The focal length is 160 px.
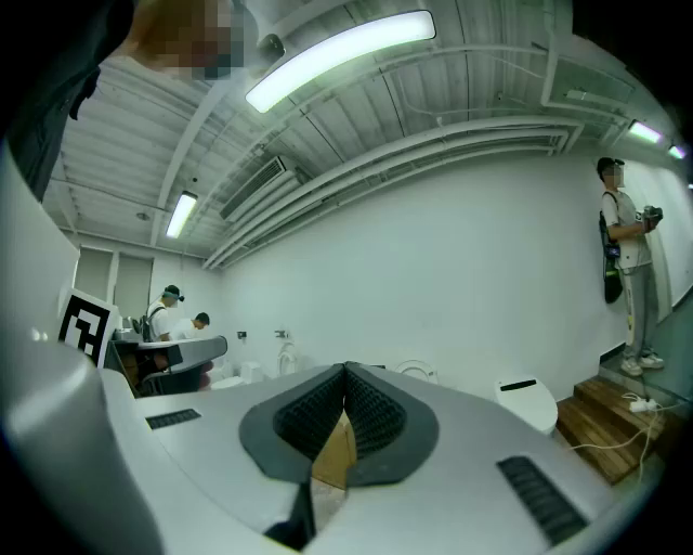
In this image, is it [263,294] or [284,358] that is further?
[263,294]

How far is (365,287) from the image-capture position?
1.688 m

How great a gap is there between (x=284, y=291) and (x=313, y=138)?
1.946 meters

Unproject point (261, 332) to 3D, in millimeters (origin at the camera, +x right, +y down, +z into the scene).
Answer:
(-1372, 864, 2370)

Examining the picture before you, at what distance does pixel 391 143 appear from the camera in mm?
1196

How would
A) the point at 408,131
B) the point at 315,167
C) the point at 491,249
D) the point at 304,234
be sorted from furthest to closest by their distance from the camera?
the point at 304,234, the point at 315,167, the point at 408,131, the point at 491,249

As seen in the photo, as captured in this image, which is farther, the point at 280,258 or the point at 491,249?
the point at 280,258

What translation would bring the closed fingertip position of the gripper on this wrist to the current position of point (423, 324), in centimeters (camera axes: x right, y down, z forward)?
(69.2, 36.4, 125.2)

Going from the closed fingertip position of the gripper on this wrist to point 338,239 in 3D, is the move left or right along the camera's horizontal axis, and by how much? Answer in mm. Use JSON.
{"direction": "left", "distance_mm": 103}

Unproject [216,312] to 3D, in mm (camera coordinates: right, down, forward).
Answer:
(-2906, 765, 3011)

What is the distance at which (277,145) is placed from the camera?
54.47 inches

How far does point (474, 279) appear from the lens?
3.992 ft

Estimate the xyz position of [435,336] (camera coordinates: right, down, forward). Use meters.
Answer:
(0.776, 0.513, 1.290)

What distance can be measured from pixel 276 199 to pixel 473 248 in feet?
7.252

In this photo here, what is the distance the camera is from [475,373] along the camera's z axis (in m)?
1.063

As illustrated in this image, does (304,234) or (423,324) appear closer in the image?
(423,324)

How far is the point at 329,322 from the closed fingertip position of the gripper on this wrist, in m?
1.776

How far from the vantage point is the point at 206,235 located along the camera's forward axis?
2.577 metres

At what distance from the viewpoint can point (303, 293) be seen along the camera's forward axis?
81.68 inches

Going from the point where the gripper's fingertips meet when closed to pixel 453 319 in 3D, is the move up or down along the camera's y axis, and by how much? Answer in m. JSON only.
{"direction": "down", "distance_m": 0.303}

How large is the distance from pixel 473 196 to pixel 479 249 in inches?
22.47

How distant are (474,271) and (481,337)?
0.573 m

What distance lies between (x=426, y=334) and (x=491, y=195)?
151.4cm

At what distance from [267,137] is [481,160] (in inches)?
89.90

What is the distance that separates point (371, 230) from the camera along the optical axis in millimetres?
1768

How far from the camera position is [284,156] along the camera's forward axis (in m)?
1.455

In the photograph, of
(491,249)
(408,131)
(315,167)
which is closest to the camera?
(491,249)
